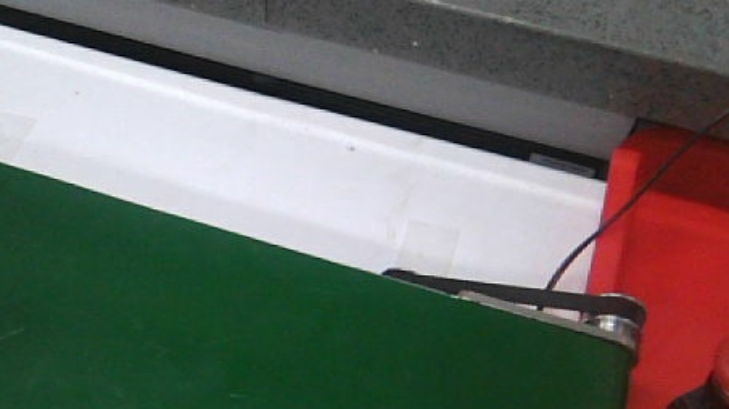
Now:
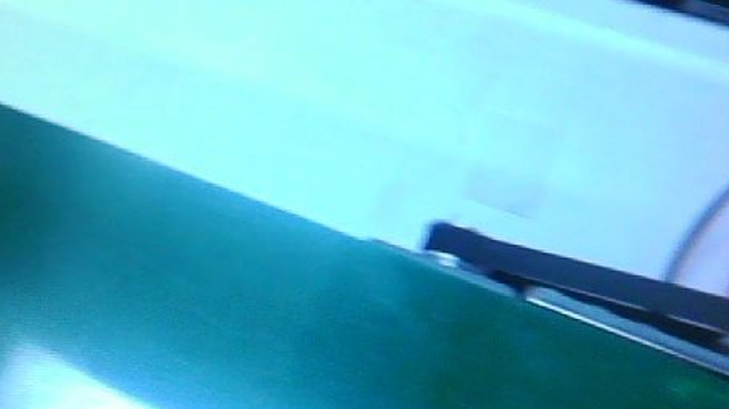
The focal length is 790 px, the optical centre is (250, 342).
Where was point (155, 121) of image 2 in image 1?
hidden
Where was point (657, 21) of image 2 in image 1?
[512, 165]
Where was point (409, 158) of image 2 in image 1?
[357, 246]
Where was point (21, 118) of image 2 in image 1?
[99, 192]
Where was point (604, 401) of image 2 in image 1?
[515, 352]
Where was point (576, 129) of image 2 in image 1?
[469, 228]
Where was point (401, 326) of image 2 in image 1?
[379, 313]
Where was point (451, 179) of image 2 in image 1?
[388, 259]
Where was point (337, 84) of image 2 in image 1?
[301, 200]
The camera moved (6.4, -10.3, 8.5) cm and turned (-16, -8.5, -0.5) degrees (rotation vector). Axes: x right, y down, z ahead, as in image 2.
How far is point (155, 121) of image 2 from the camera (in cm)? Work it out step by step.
Same point in image 1: hidden, so can't triangulate
Depth ≈ 35.6 cm
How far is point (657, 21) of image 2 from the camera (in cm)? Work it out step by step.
Same point in image 1: (512, 165)
Lens distortion: small
Without the rotation = (512, 165) rotated by (16, 8.5, 0.5) degrees = (694, -109)
Parallax in y = -109 - 21 = -130 px
Pixels from centre = -109 - 342 = -451 px
Depth = (focal length × move down - pixels from centre × move ahead) / parallax = (790 × (-10.3) - (-451) × 8.5) / (-130) = (-8137 - (-3833.5)) / (-130) = -4303.5 / (-130) = 33.1 cm
